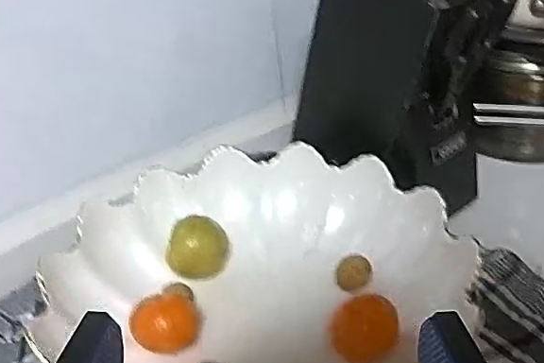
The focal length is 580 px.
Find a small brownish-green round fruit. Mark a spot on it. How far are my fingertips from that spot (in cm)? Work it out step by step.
Where the fingertips would meet: at (269, 324), depth ≈ 13.1 cm
Small brownish-green round fruit: at (200, 245), depth ≈ 41.8 cm
Ahead = object depth − fingertip depth = 41.8 − 13.1 = 28.7 cm
Right of the fingertips ≈ -5.0 cm
Down from the fingertips ≈ 1.8 cm
Straight-line distance = √(ahead² + right² + down²) = √(28.7² + (-5.0)² + 1.8²) = 29.2 cm
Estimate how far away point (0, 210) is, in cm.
43.7
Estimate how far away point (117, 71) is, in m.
0.457
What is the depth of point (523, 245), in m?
0.442
